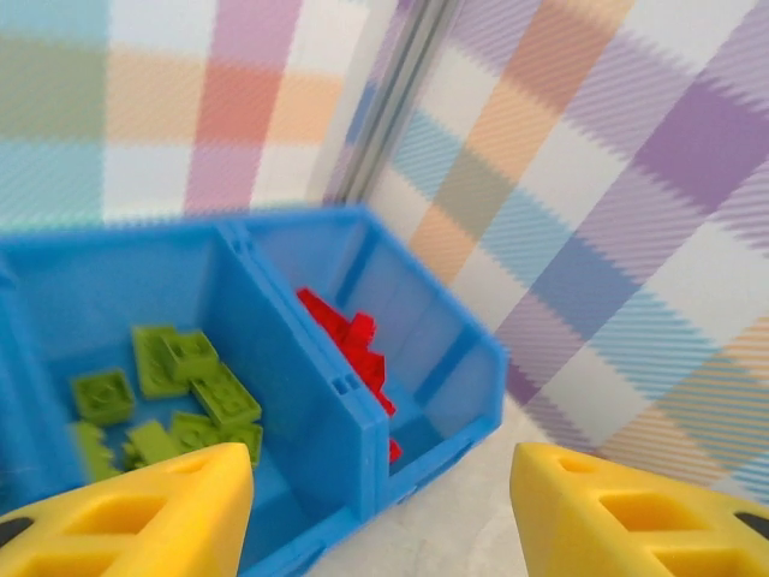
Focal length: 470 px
### How far are the pincers' tips from the small green brick at (105, 402), in mm? Use a full sentence.
Distance from the claw tips to the small green brick at (105, 402) is estimated at 290 millimetres.

